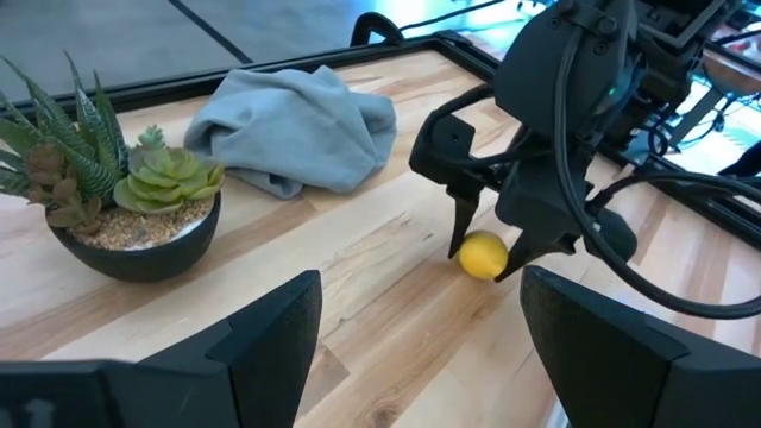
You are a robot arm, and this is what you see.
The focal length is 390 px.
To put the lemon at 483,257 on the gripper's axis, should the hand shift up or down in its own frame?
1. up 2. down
2
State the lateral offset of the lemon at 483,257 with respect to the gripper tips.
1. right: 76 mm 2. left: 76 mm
1
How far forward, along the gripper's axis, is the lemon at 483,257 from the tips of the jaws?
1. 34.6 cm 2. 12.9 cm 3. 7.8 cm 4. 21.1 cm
4
